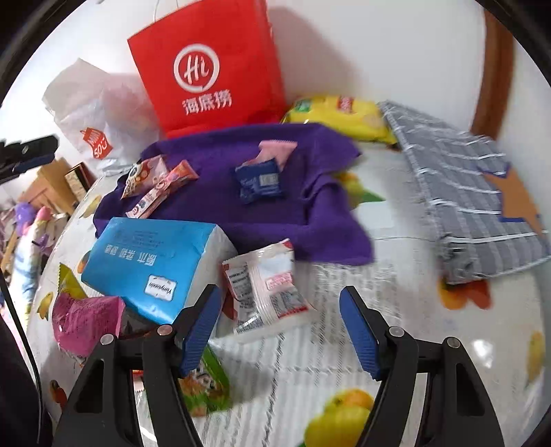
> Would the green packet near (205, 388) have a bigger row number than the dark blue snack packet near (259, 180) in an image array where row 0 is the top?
Yes.
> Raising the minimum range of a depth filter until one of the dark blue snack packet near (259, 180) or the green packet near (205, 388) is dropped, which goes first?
The green packet.
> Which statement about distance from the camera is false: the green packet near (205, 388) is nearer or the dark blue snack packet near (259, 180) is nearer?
The dark blue snack packet is nearer.
